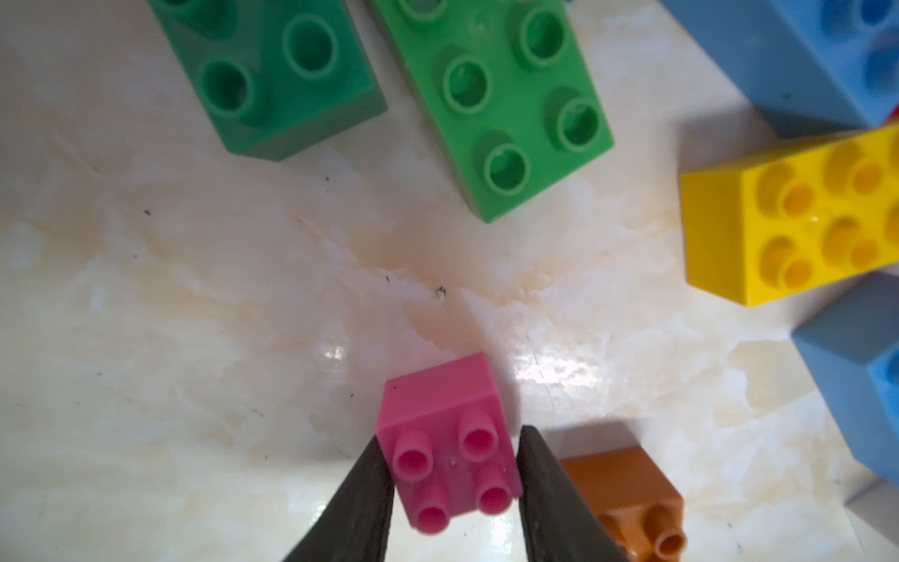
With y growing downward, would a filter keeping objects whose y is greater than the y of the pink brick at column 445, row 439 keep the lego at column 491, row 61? no
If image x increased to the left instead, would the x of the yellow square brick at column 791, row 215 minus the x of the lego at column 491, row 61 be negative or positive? negative
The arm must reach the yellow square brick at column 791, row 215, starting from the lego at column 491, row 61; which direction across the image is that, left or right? right
